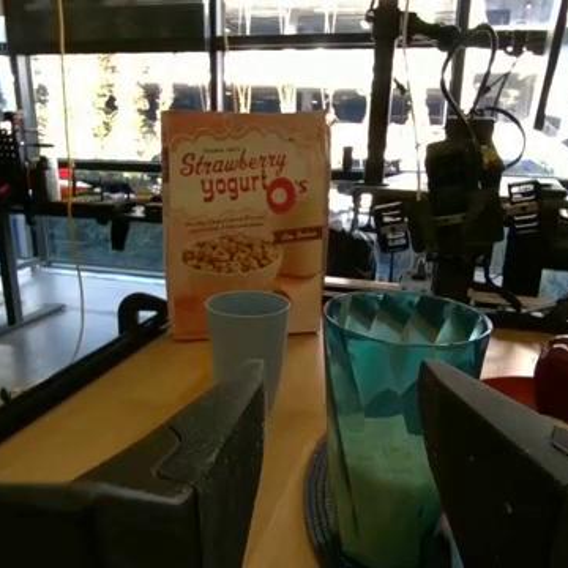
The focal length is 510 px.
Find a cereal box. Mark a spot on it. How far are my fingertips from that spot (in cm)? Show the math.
Where the fingertips would meet: at (340, 378), depth ~ 11.0 cm
Cereal box: at (245, 160), depth ~ 60.4 cm
Forward = object depth - fingertip depth = 60.4 - 11.0 = 49.4 cm
Right of the fingertips ~ -6.7 cm
Down from the fingertips ~ -17.1 cm
Straight-line distance = sqrt(forward**2 + right**2 + down**2) = sqrt(49.4**2 + (-6.7)**2 + (-17.1)**2) = 52.7 cm
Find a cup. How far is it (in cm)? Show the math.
Pixel: (237, 346)
Edges: (212, 345), (283, 352)
Size in pixels = sqrt((283 - 212)**2 + (352 - 345)**2) = 71 px
True size ~ 6.3 cm
Distance from the camera = focal length * true size / size in pixels = 510 * 6.3 / 71 = 45.3 cm
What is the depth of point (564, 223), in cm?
103.6
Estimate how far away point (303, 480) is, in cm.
38.9
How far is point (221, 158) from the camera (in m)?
0.596
